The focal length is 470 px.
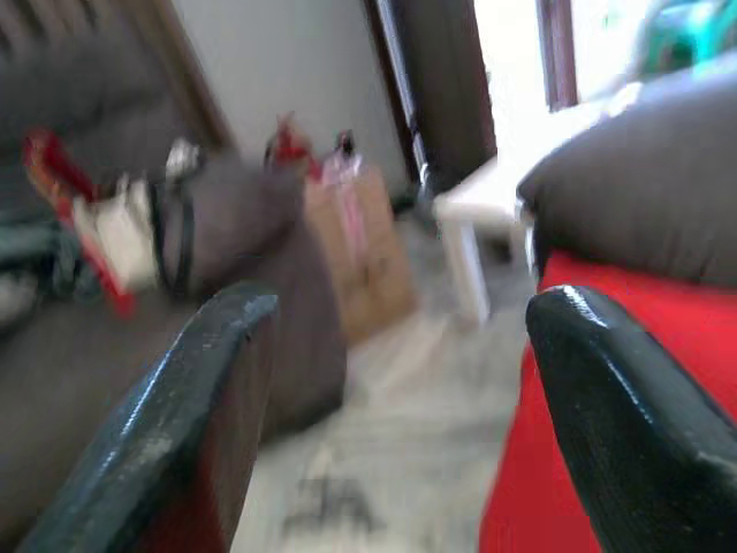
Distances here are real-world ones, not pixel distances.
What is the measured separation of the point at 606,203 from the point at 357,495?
0.681 meters

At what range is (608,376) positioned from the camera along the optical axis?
0.069 meters

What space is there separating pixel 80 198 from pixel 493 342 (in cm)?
88.7

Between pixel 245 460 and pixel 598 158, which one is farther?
pixel 598 158

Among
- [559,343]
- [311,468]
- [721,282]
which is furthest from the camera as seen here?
[311,468]

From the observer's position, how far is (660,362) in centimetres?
6.7

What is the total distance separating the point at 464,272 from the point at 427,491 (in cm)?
48.3

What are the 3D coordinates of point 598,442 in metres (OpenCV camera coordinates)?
(0.036, 0.026, 0.073)

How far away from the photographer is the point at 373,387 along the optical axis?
3.567 ft

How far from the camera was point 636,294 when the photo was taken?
438 mm

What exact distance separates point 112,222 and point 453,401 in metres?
0.752

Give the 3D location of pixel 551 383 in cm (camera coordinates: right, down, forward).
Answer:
(3.5, 2.1, 9.1)

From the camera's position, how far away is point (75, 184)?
0.748 meters

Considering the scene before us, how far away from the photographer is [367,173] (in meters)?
1.119

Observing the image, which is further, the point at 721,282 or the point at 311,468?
the point at 311,468

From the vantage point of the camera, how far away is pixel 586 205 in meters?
0.478

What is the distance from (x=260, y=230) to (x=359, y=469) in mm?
498

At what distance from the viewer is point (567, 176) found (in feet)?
1.639

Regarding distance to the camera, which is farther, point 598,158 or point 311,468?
point 311,468

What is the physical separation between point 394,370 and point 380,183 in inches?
17.88

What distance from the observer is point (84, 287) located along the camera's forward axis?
89.8 centimetres

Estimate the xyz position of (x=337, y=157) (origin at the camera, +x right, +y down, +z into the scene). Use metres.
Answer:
(-0.078, -0.282, 1.108)

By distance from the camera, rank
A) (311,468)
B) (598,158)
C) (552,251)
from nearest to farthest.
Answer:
1. (598,158)
2. (552,251)
3. (311,468)
